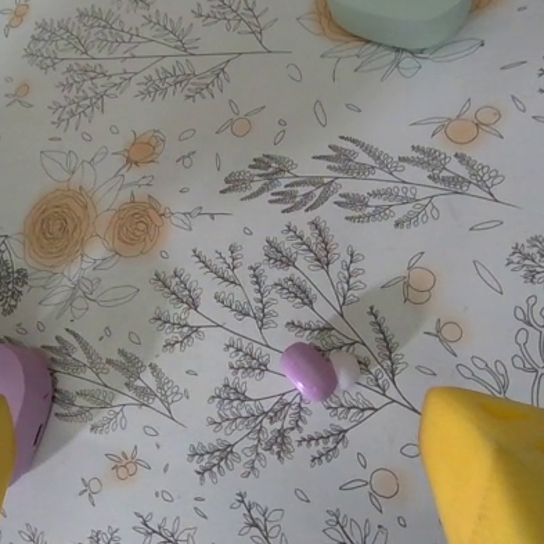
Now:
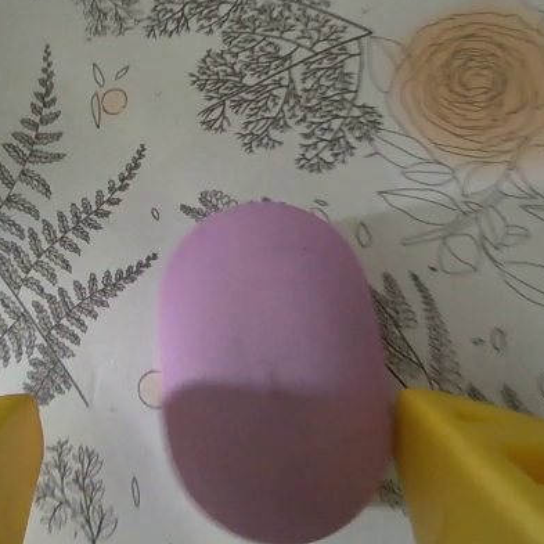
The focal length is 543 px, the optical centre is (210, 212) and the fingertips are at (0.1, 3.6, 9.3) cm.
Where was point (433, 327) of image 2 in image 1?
[82, 345]
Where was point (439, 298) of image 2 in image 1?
[79, 331]
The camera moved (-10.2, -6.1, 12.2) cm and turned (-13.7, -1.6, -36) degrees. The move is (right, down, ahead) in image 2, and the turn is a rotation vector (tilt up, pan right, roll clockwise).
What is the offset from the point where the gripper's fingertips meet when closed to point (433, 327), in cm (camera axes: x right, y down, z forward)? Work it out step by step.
Match in image 1: (82, 345)
Lens distortion: small
Without the rotation = (82, 345) rotated by (13.7, 1.6, 36) degrees = (85, 127)
Disparity in x = 85 − 433 = -348 px
Pixels from centre = 85 − 210 = -125 px
Depth = (focal length × move right − pixels from centre × move ahead) ÷ disparity = (543 × (-10.2) − (-125) × 12.2) ÷ (-348) = (-5538.6 − (-1525)) ÷ (-348) = -4013.6 ÷ (-348) = 11.5 cm
Right of the camera = (x − centre x) × depth ÷ focal length = (433 − 210) × 11.5 ÷ 543 = 4.7 cm
Down from the camera = (y − centre y) × depth ÷ focal length = (327 − 212) × 11.5 ÷ 543 = 2.4 cm
Offset = (right, down, depth) − fingertips = (4.7, 2.4, 11.5) − (0.1, 3.6, 9.3) = (4.6, -1.2, 2.2) cm
Would the fingertips close on that exact spot? no
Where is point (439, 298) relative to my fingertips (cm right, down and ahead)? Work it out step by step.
Match in image 1: (79, 331)
Lens distortion: small
Without the rotation = (79, 331) rotated by (13.7, 1.6, 36) degrees = (90, 114)
Disparity in x = 90 − 439 = -349 px
Pixels from centre = 90 − 210 = -120 px
Depth = (focal length × move right − pixels from centre × move ahead) ÷ disparity = (543 × (-10.2) − (-120) × 12.2) ÷ (-349) = (-5538.6 − (-1464)) ÷ (-349) = -4074.6 ÷ (-349) = 11.7 cm
Right of the camera = (x − centre x) × depth ÷ focal length = (439 − 210) × 11.7 ÷ 543 = 4.9 cm
Down from the camera = (y − centre y) × depth ÷ focal length = (298 − 212) × 11.7 ÷ 543 = 1.9 cm
Offset = (right, down, depth) − fingertips = (4.9, 1.9, 11.7) − (0.1, 3.6, 9.3) = (4.8, -1.7, 2.4) cm
Would the fingertips close on that exact spot? no
